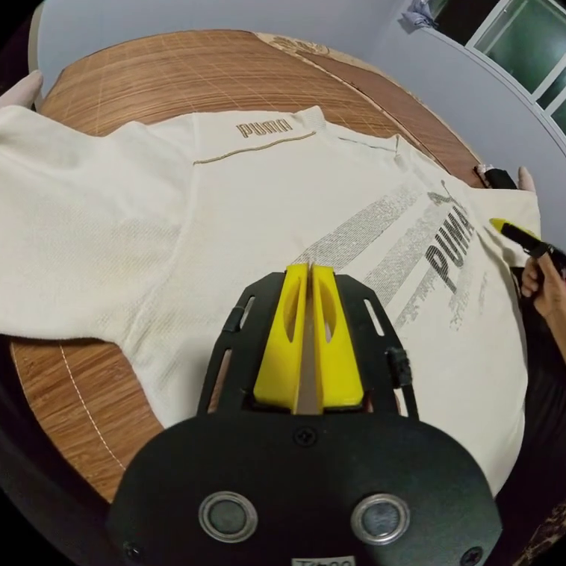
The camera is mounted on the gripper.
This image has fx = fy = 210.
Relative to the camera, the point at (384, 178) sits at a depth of 28.6 centimetres.
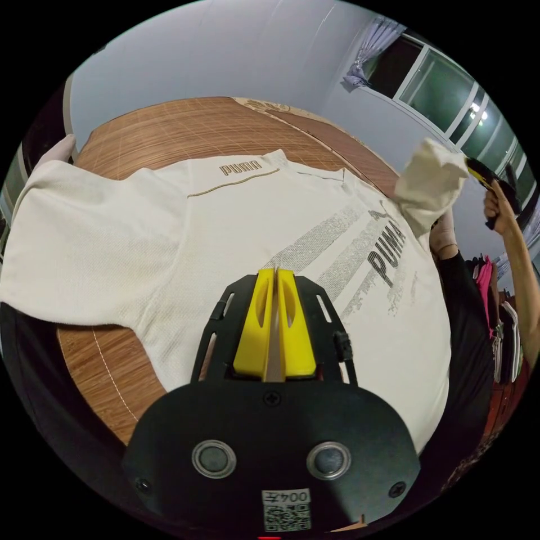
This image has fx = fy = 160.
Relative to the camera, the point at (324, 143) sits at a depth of 48.0 centimetres.
